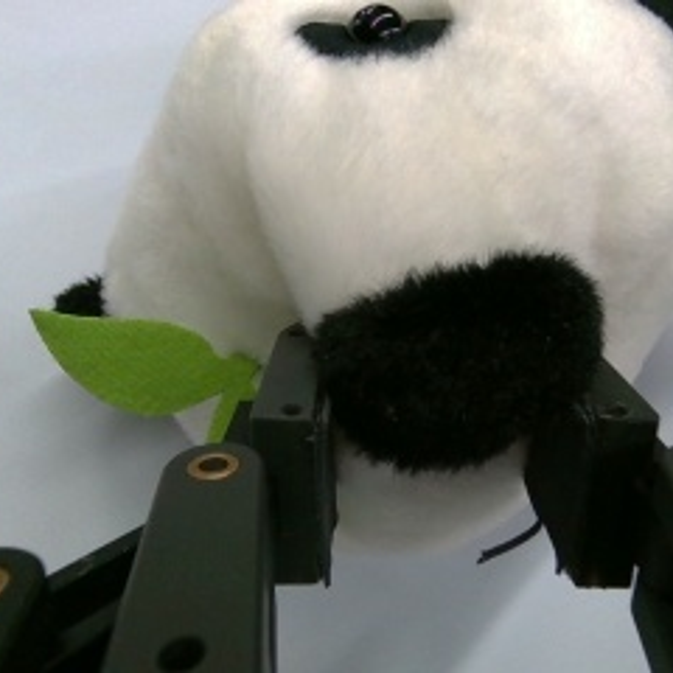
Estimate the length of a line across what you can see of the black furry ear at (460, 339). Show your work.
Real size ≈ 2.8 cm
Edges: (437, 270), (498, 453)
Size in pixels = √((498 − 437)² + (453 − 270)²) = 193 px
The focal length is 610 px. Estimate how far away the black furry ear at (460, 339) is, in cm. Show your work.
Depth = focal length × real size / size in pixels = 610 × 2.8 / 193 = 8.8 cm
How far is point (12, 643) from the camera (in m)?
0.049
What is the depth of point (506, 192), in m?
0.085
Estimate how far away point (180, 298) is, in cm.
12.0
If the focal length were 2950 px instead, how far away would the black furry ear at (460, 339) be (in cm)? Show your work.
Depth = focal length × real size / size in pixels = 2950 × 2.8 / 193 = 42.8 cm
